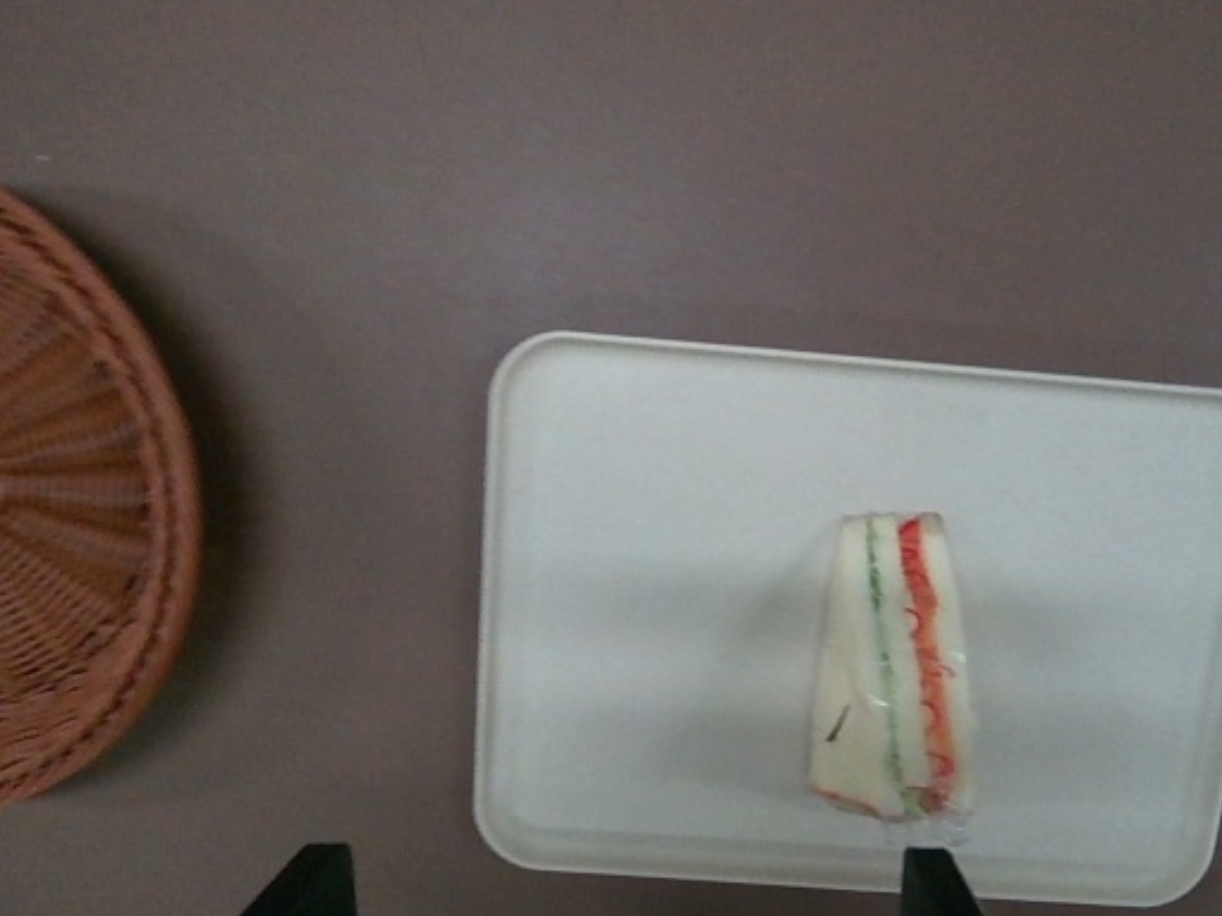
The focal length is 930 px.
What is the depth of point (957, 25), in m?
0.411
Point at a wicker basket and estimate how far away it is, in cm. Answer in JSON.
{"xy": [63, 453], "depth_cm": 42.3}
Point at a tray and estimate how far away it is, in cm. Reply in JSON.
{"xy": [675, 481], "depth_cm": 44.3}
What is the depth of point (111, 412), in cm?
42.2
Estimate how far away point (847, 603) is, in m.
0.418
